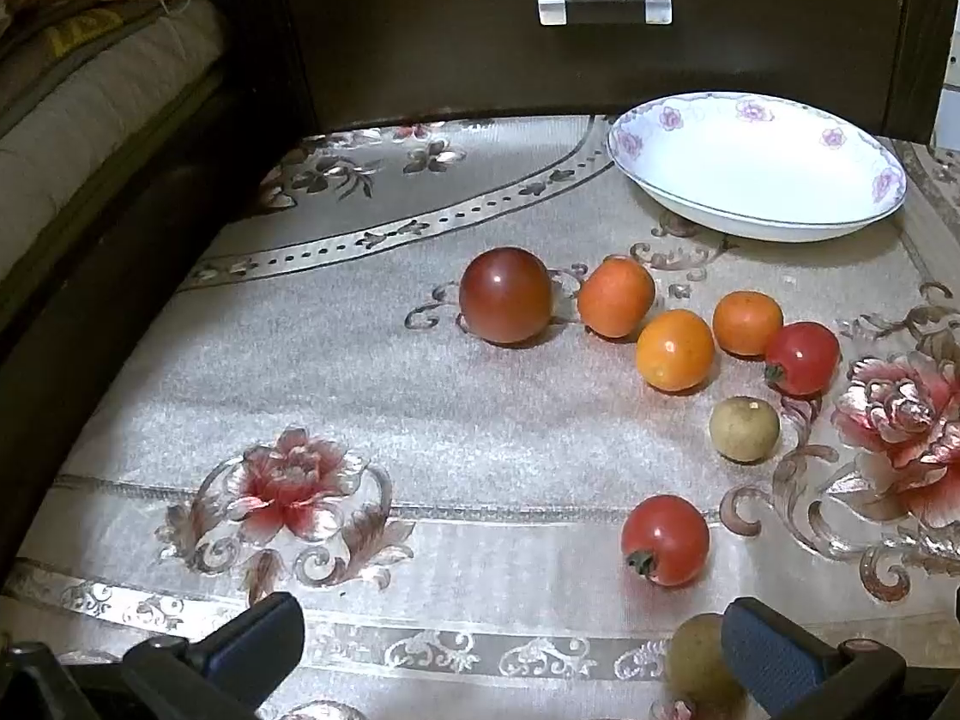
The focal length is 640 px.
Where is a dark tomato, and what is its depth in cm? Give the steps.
Position in the image: (505, 295)
Edge pixels: (505, 246), (505, 347)
Size in pixels = 347 - 246 = 101 px
True size ~ 4.3 cm
Distance from the camera = focal length * true size / size in pixels = 640 * 4.3 / 101 = 27.2 cm
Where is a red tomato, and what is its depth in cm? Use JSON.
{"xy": [667, 541], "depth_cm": 18.5}
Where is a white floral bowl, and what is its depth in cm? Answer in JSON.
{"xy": [757, 166], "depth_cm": 35.5}
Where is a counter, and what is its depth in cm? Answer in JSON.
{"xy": [422, 407], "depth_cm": 25.8}
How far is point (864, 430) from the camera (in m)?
0.229
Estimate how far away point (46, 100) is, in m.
0.228
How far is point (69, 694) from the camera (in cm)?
6.5
